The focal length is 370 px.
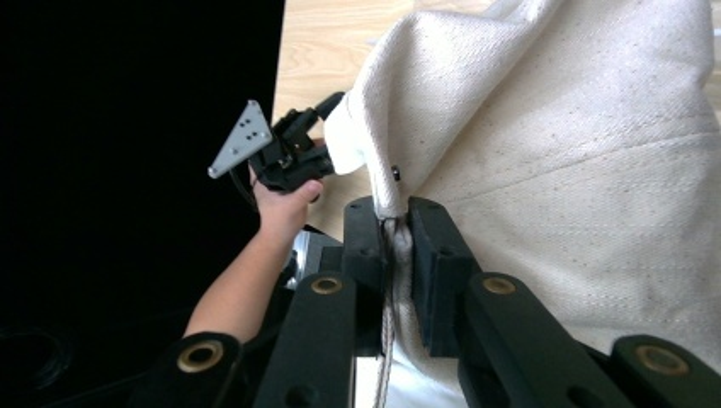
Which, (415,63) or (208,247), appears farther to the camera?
(208,247)

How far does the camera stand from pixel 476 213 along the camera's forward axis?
0.534 ft

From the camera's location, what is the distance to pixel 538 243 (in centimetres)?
15.4

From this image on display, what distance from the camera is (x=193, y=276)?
1.285 m

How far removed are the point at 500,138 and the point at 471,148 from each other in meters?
0.013

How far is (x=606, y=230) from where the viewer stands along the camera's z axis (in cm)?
13.9

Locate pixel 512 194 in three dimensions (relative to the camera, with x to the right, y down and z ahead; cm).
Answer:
(6.6, -0.4, 16.0)

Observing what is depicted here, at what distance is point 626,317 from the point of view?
0.133m

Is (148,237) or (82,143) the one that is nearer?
(82,143)

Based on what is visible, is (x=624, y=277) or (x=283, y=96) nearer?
(x=624, y=277)

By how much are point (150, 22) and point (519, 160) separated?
3.896 ft

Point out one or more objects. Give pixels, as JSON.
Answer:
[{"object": "cloth bag", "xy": [580, 143]}]

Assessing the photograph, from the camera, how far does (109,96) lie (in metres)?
1.005

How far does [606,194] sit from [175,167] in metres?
1.234

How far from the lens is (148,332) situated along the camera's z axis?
1.221 m

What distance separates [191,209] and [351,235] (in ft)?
4.169

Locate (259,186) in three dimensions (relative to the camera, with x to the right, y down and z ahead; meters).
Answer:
(-0.114, -0.020, 0.419)

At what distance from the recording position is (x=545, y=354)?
54 millimetres
